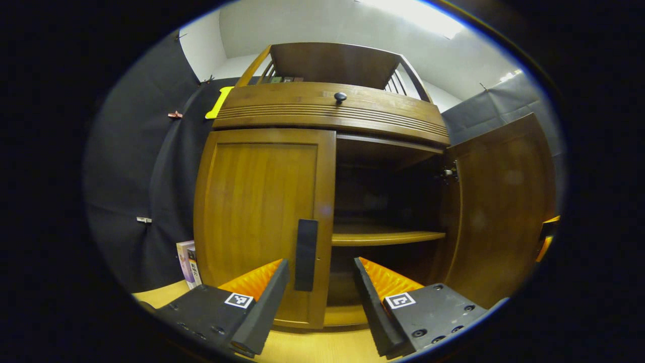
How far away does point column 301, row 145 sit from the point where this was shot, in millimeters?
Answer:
roughly 280mm
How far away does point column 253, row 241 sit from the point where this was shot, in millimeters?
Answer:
roughly 249mm
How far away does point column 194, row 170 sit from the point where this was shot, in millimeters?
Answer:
roughly 642mm
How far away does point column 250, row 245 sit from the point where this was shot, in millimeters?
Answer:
roughly 248mm
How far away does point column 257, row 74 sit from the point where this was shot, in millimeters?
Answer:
roughly 849mm
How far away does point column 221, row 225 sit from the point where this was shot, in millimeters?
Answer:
roughly 248mm
